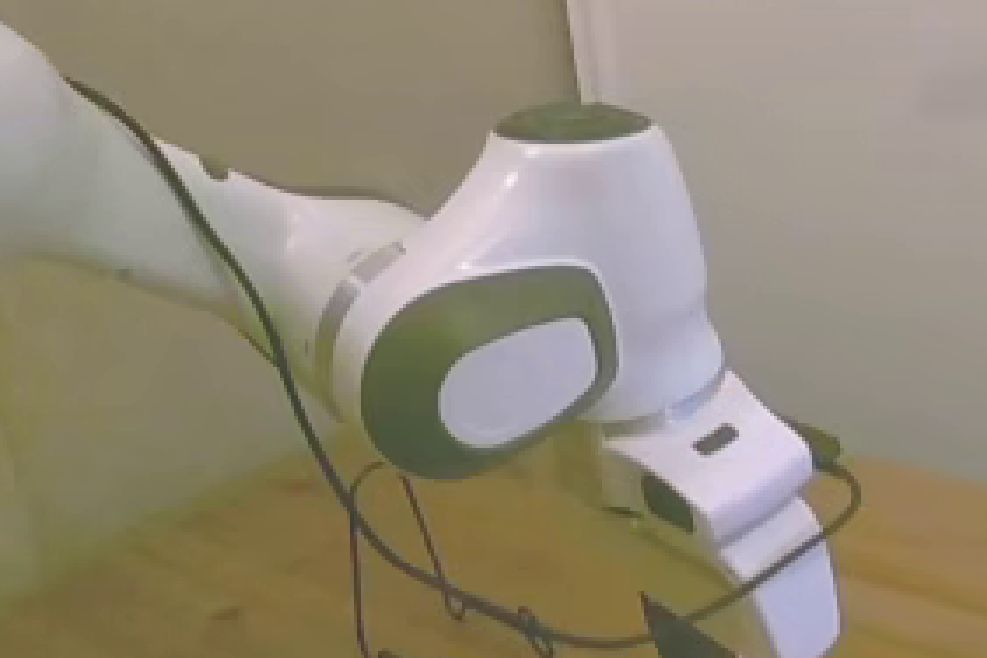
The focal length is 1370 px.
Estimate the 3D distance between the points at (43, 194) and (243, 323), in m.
0.16
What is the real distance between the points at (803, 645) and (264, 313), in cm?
28.2
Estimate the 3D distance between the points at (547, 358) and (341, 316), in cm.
8.6
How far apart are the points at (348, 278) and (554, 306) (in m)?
0.09
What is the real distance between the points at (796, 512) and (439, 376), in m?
0.18
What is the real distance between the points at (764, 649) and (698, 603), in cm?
4.7
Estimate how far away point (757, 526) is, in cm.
59.9
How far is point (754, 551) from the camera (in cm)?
59.2
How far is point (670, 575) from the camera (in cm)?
65.8
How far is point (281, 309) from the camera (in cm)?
60.4
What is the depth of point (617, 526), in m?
0.68
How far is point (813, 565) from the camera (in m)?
0.61
